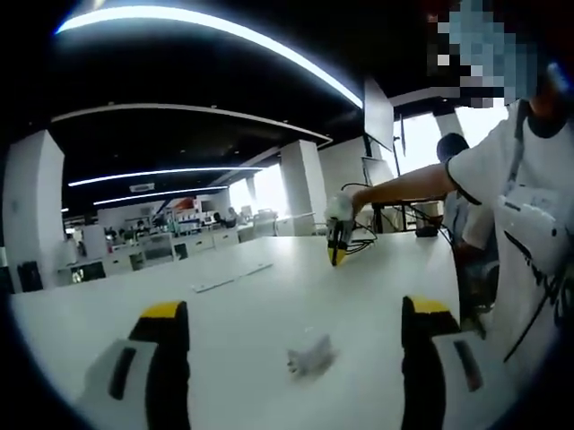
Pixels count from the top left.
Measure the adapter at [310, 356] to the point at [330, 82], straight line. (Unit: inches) About 116.0 in
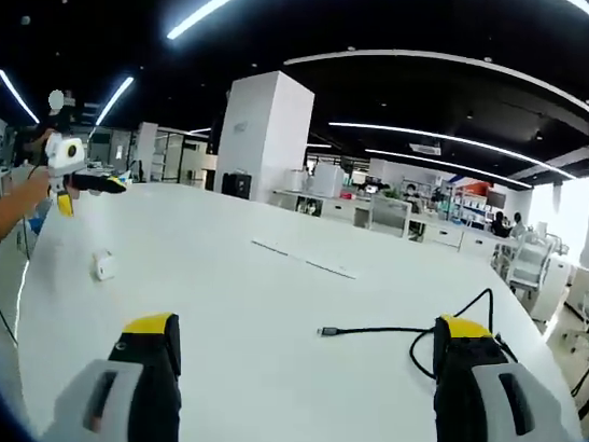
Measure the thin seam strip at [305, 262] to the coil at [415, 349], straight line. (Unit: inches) About 12.8 in
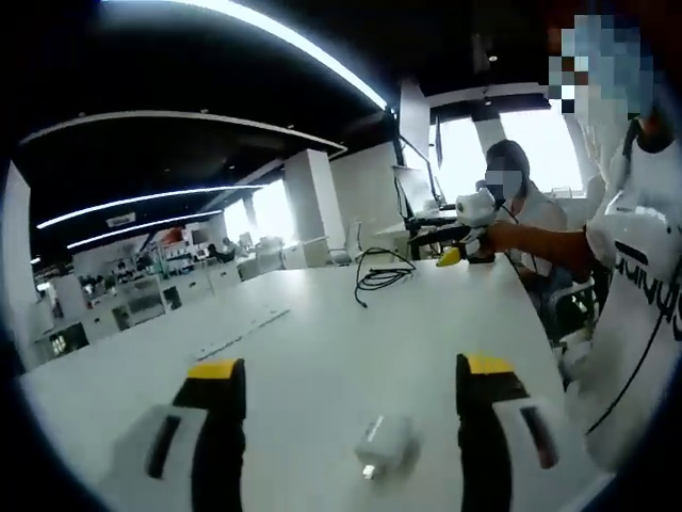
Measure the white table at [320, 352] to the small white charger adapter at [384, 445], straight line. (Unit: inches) About 9.4 in
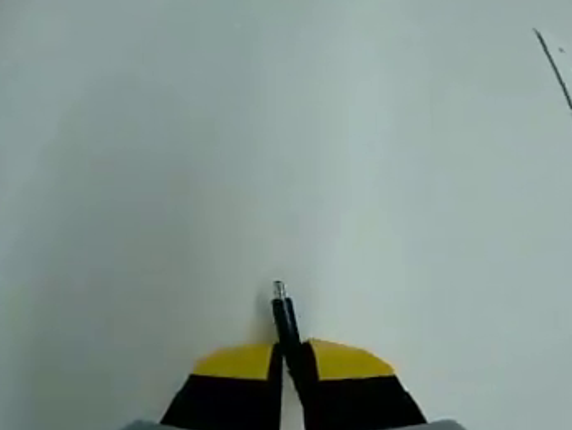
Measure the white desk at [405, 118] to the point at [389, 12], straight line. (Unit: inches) About 4.4 in
